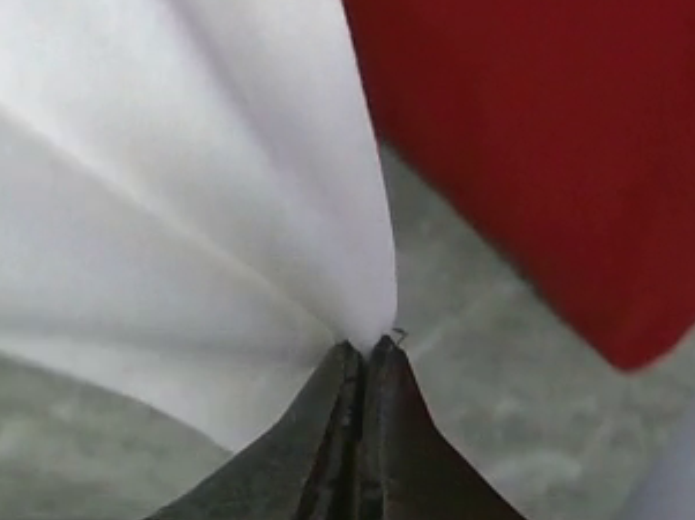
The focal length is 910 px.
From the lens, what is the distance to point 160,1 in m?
0.182

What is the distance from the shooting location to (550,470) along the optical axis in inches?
12.67

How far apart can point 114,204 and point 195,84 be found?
0.119 ft

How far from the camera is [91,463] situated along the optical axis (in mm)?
260

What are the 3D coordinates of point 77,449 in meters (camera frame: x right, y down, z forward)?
(-0.075, 0.052, 0.256)

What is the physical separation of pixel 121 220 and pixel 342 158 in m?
0.057

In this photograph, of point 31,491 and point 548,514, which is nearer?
point 31,491

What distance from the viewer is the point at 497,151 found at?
233 millimetres

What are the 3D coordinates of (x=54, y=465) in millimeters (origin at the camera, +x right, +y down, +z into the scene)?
(-81, 57, 256)

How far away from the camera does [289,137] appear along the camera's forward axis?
0.602 feet

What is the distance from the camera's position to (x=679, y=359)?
1.053 feet

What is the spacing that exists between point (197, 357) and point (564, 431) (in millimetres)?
148

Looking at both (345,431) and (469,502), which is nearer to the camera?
(469,502)

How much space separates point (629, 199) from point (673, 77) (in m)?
0.035

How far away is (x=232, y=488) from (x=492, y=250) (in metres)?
0.197

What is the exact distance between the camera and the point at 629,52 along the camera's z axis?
0.760 ft

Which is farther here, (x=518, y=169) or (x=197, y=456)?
(x=197, y=456)

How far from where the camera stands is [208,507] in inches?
3.25

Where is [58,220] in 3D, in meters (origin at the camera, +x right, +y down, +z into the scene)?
(-0.064, -0.009, 0.206)

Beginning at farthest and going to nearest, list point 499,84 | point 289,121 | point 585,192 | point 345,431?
point 585,192
point 499,84
point 289,121
point 345,431

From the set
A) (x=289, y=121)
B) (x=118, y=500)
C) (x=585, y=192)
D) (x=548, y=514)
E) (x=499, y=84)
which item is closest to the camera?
(x=289, y=121)

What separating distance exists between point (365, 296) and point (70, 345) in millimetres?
97

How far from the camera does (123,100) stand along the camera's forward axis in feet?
0.632
